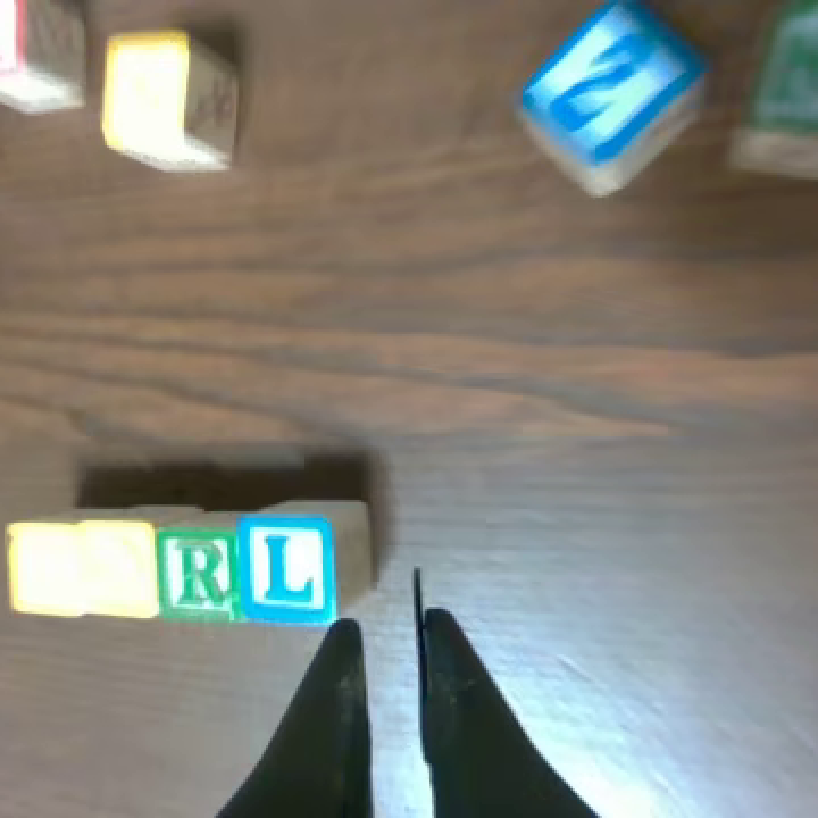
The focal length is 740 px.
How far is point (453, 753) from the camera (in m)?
0.063
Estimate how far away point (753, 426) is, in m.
0.195
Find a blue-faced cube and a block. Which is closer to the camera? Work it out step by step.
Blue-faced cube: pixel (612, 94), depth ~ 17.6 cm
Block: pixel (173, 89), depth ~ 22.1 cm
Comparison: 17.6 < 22.1
Closer: blue-faced cube
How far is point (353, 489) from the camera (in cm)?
23.7
